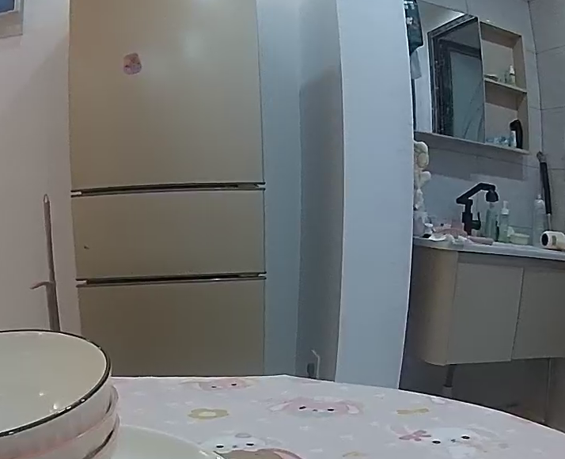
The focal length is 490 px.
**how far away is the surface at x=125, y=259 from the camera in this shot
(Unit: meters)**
1.25 meters

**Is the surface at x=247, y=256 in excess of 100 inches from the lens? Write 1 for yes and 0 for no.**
0

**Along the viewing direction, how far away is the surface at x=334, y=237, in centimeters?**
154 centimeters

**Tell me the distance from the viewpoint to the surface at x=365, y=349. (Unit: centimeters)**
151 centimeters

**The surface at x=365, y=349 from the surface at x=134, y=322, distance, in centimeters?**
73 centimeters

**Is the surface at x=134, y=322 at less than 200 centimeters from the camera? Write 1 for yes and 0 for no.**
1

